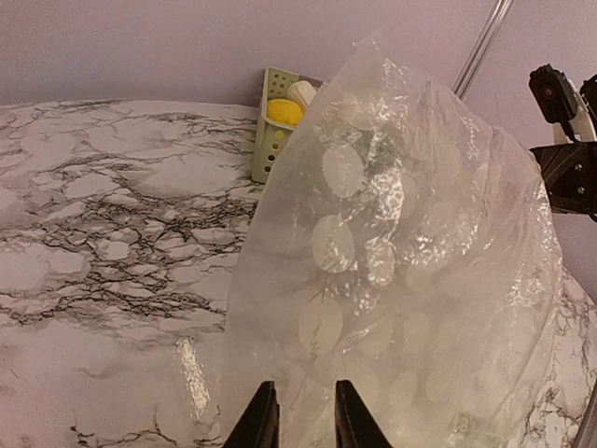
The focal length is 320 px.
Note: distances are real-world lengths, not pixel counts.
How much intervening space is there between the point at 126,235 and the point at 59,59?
1.239 feet

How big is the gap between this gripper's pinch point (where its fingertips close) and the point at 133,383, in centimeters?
13.4

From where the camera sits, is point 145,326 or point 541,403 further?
point 541,403

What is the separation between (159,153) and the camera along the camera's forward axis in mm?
348

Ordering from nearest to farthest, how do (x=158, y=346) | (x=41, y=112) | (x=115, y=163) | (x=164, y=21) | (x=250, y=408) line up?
(x=250, y=408) → (x=158, y=346) → (x=115, y=163) → (x=41, y=112) → (x=164, y=21)

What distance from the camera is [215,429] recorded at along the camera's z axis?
15.9 centimetres

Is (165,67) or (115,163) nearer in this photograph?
(115,163)

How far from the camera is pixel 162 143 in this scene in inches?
14.52

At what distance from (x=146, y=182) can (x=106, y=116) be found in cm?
18.3

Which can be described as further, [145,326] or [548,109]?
[548,109]

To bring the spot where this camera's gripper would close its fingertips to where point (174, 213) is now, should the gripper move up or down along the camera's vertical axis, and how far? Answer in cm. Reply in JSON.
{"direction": "up", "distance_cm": 6.9}

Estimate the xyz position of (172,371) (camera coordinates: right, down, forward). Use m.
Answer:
(-0.085, 0.091, 0.177)

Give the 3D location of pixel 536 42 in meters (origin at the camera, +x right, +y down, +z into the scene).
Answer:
(0.615, -0.497, 0.572)

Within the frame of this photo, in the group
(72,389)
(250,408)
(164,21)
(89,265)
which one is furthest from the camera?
(164,21)

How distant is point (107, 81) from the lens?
0.415 metres

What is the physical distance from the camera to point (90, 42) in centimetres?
35.7

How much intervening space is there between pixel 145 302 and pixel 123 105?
367 millimetres

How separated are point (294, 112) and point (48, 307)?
15.22 inches

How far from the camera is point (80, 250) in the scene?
21.4 centimetres

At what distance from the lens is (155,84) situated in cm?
46.3

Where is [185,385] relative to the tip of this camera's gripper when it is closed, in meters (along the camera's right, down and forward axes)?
(-0.077, 0.046, 0.081)

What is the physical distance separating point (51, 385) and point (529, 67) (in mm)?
1034

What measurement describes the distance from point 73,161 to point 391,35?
655 mm

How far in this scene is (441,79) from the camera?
74.9 centimetres

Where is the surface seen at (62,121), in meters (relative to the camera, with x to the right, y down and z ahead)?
(-0.337, -0.151, 0.332)

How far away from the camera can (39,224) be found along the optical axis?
0.212m

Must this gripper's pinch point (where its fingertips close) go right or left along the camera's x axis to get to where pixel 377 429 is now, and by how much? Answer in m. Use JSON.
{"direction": "right", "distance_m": 0.016}
